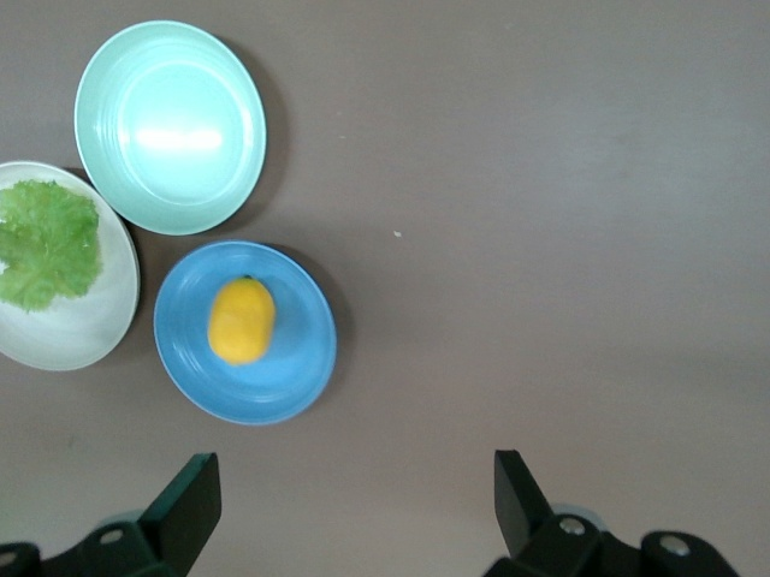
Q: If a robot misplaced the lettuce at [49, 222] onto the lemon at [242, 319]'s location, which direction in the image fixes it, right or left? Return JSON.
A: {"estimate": "left"}
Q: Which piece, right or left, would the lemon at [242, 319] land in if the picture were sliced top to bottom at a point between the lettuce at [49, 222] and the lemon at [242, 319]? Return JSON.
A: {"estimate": "right"}
